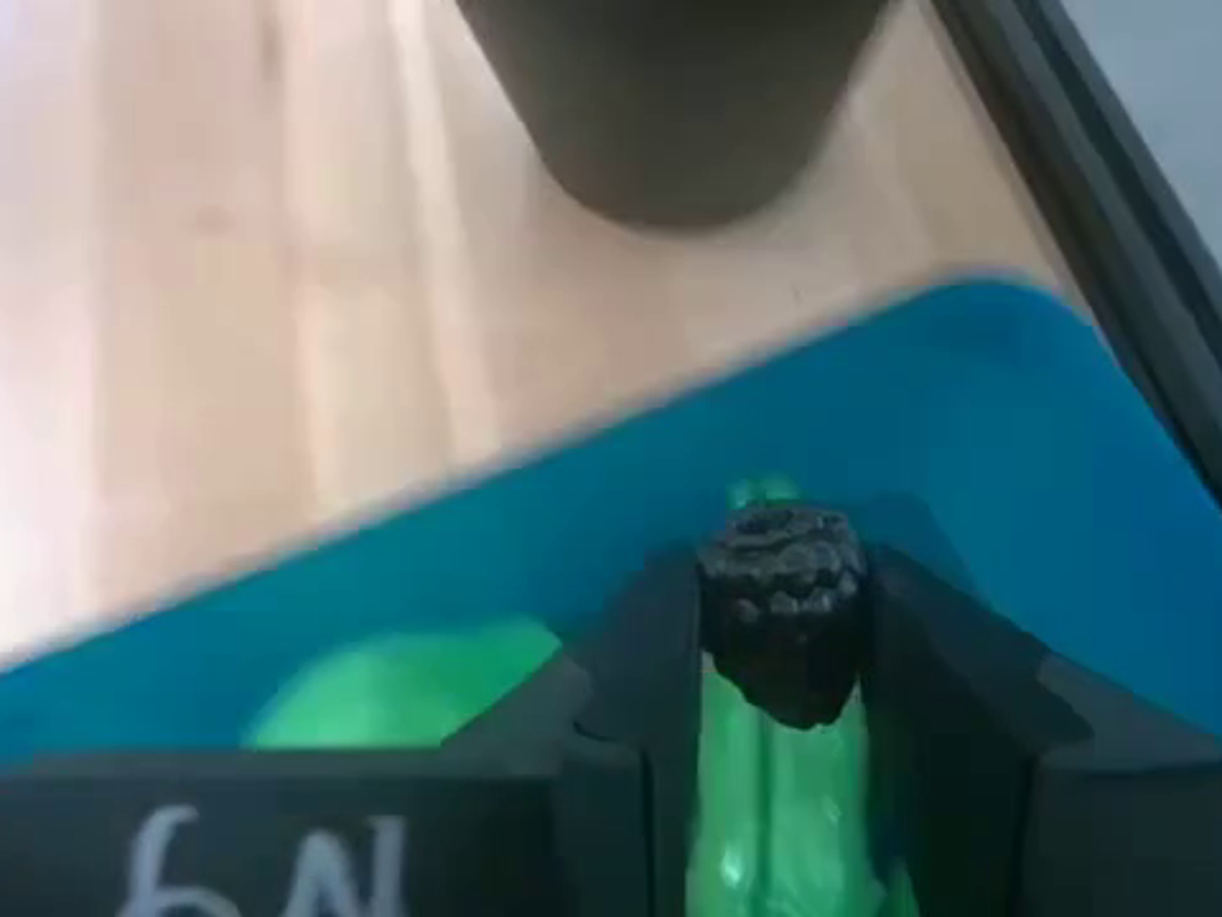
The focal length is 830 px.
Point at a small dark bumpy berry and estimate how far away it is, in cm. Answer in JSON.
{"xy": [782, 561], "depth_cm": 10.3}
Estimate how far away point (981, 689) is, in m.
0.066
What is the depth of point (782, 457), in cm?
16.4
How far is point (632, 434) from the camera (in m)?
0.150
